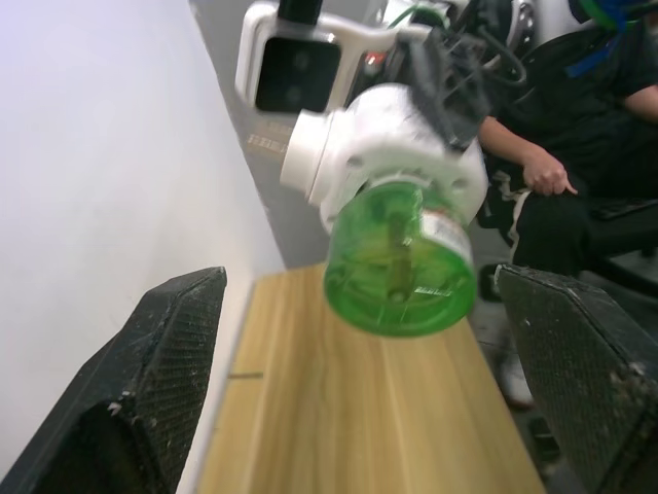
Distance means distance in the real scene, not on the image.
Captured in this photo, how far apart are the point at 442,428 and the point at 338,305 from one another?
295mm

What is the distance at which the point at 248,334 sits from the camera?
1.820 ft

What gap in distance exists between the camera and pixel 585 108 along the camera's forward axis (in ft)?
3.073

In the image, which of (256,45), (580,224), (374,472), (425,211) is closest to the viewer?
(425,211)

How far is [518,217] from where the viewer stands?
37.15 inches

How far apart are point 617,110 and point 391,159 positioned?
107.6cm

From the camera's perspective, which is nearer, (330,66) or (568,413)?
(568,413)

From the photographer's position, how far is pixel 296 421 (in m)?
0.421

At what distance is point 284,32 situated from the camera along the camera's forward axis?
0.604 feet

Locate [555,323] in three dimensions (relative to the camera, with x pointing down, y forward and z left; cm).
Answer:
(1.5, 7.8, -4.4)

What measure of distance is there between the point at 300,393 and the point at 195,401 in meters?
0.398

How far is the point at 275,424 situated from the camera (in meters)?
0.424

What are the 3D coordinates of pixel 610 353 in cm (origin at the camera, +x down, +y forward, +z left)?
(1.7, 6.5, -4.5)

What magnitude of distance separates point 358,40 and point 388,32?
16mm

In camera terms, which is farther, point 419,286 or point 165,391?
point 419,286

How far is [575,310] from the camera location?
0.239ft

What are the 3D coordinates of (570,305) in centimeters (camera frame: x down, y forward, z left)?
(1.1, 7.4, -4.5)

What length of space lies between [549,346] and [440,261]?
0.051 m

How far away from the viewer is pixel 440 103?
146 mm

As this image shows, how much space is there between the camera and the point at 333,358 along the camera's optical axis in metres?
0.486

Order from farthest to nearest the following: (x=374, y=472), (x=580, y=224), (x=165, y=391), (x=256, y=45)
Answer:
(x=580, y=224)
(x=374, y=472)
(x=256, y=45)
(x=165, y=391)

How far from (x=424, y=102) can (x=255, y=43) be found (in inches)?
3.37

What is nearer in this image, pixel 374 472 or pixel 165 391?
pixel 165 391
